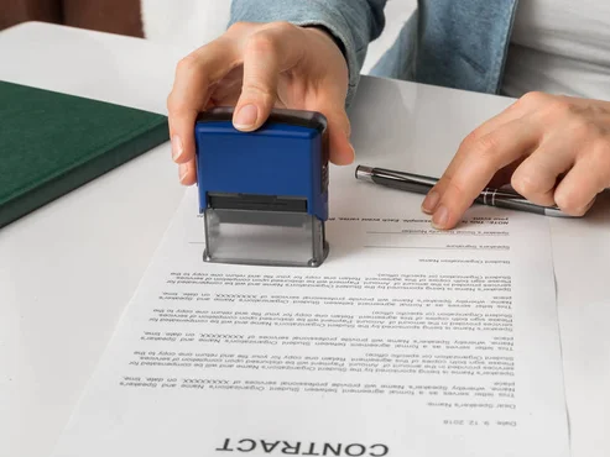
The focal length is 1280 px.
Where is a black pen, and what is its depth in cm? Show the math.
Position in the image: (429, 182)
Endpoints: (355, 172), (573, 216)
Span in the image = sqrt((573 - 355)^2 + (216 - 172)^2) = 222 px
Real span ≈ 13.4 cm
Distance = focal length * real span / span in the image = 1280 * 13.4 / 222 = 77.3 cm
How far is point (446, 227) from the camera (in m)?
0.732
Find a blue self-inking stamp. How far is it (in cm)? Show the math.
Position in the image: (264, 188)
Endpoints: (233, 109), (275, 264)
Span in the image = sqrt((275 - 233)^2 + (264 - 109)^2) = 161 px
Real span ≈ 8.5 cm
Distance = focal length * real span / span in the image = 1280 * 8.5 / 161 = 67.6 cm
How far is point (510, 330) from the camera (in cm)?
64.8
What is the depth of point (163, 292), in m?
0.673
